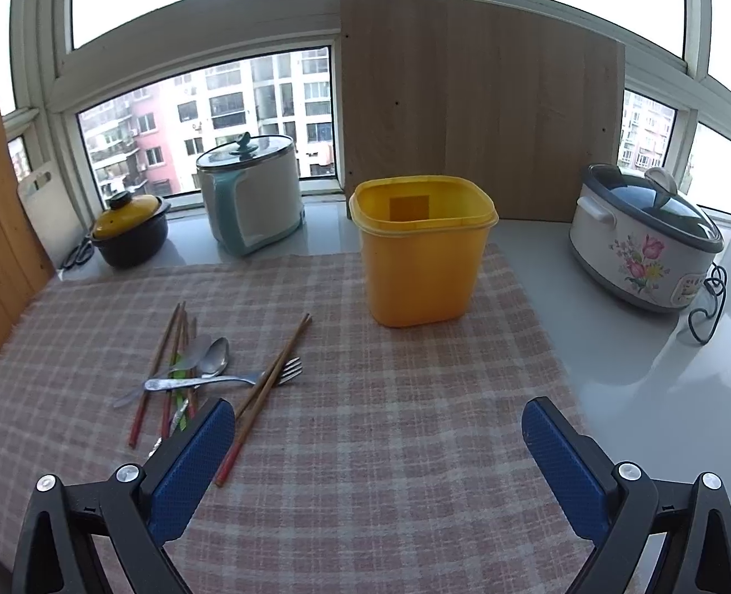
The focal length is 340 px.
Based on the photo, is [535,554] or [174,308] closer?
[535,554]

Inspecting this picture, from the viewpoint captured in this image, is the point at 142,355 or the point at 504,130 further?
the point at 504,130

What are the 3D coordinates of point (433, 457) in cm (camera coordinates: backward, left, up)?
(-27.1, -5.9, -14.0)

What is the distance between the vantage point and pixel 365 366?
13.97 inches

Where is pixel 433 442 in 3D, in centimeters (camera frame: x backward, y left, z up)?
(-28.3, -6.0, -13.0)

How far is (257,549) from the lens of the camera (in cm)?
20.9

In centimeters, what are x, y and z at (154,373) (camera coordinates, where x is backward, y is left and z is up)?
(-34.6, 25.3, -9.1)

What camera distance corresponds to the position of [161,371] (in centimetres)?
34.8

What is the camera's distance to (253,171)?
17.91 inches

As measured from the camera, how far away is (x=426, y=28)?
422 mm

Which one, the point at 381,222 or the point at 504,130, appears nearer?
the point at 381,222

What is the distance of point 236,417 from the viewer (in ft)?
0.99

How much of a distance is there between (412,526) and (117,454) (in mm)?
302

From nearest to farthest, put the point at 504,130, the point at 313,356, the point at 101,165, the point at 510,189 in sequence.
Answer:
the point at 313,356
the point at 504,130
the point at 510,189
the point at 101,165

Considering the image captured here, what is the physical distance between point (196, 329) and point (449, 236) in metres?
0.33

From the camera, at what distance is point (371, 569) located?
0.20 meters

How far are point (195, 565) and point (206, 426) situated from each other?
22.9 centimetres

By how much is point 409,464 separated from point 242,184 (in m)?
0.41

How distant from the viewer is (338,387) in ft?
1.10

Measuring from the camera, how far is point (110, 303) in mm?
446

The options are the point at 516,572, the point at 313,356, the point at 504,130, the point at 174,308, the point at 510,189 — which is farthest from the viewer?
the point at 510,189

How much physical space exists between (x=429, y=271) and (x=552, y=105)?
1.461 feet

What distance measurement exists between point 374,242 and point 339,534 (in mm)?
258
